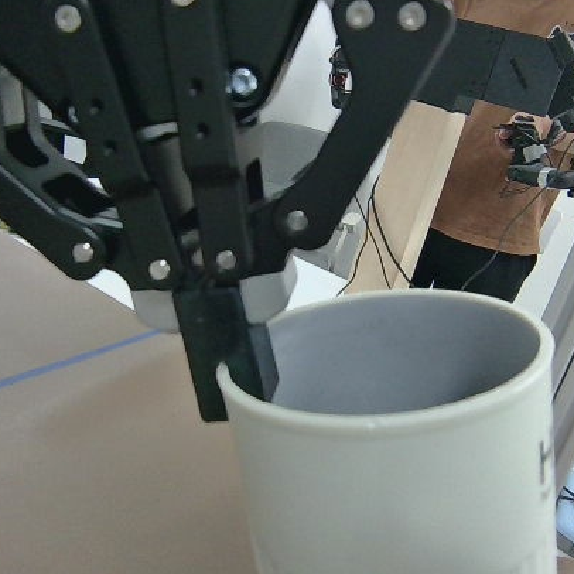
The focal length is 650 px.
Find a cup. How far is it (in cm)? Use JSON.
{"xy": [396, 457], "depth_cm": 11.9}
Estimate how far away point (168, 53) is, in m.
0.135
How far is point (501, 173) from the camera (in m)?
1.480
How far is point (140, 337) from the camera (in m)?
0.721
